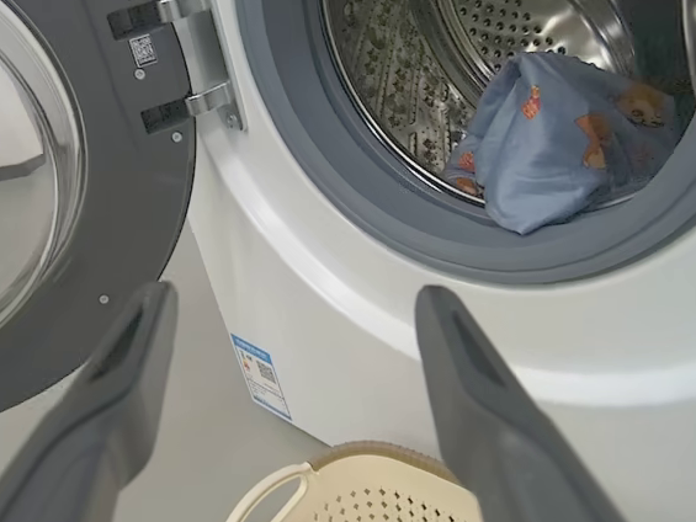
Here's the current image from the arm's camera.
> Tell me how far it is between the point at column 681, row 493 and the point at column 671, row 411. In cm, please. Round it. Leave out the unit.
6
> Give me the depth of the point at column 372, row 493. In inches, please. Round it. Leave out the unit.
20
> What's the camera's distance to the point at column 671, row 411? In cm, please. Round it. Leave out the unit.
35
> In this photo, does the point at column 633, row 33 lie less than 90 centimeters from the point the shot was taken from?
Yes
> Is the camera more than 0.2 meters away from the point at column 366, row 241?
Yes
